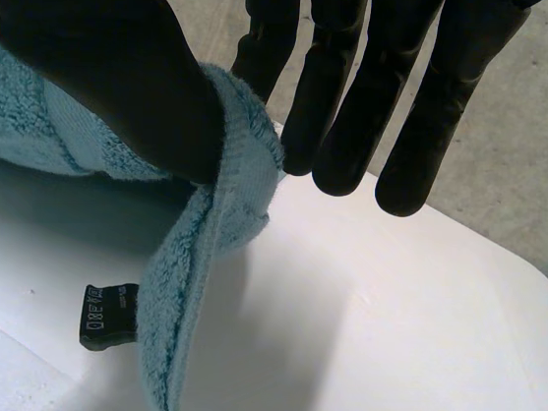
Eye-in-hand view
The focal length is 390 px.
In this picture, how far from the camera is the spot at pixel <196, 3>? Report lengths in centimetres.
The depth is 64.8 cm.
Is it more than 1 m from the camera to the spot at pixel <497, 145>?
no
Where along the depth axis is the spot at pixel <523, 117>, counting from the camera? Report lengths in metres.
I'd say 0.548 m.
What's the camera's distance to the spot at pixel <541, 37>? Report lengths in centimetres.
Maybe 51.1 cm.
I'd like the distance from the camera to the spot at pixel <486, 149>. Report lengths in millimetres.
578 mm from the camera.
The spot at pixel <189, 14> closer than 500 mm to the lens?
no
